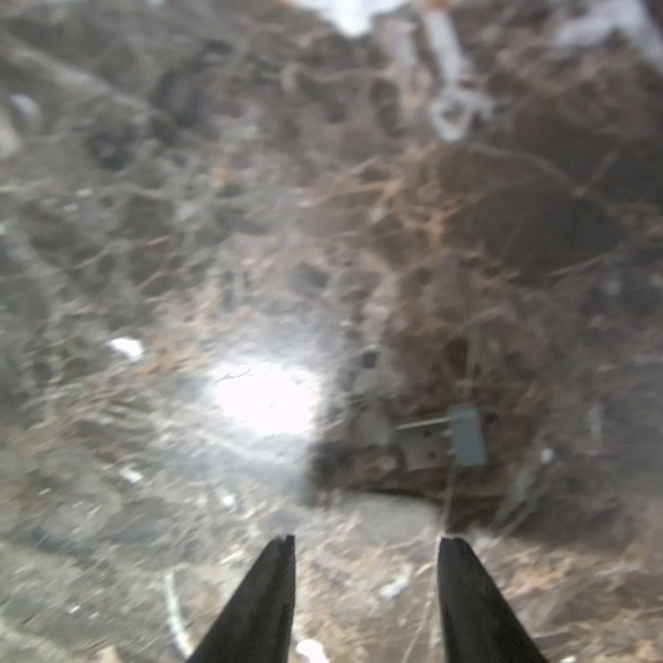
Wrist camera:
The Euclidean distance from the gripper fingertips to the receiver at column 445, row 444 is 33 mm.
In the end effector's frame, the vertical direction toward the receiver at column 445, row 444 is up.
